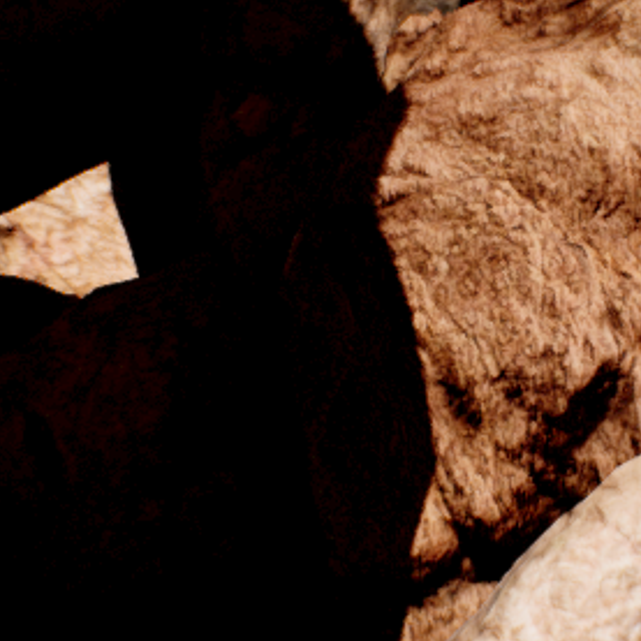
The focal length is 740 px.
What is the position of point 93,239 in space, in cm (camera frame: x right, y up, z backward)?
(-934, 360, -3496)

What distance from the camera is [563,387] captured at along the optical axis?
11.9 ft

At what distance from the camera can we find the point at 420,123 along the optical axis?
4929mm

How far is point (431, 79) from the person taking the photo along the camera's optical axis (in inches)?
218

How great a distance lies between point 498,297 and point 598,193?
849mm

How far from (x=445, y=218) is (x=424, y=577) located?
1.98 meters

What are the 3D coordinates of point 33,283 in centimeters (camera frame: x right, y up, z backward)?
(-500, 72, -1503)

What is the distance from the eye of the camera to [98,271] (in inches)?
1322

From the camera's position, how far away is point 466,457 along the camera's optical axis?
387 cm

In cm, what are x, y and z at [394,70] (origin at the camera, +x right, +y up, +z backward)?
(71, 231, -675)

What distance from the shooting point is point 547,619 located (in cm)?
322

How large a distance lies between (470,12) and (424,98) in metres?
1.21

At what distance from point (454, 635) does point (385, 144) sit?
304 centimetres

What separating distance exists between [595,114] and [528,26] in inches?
63.6

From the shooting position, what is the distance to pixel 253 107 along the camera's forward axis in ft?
21.3

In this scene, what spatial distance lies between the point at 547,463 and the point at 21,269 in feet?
98.6

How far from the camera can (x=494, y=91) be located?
4599mm

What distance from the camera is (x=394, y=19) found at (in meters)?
7.05
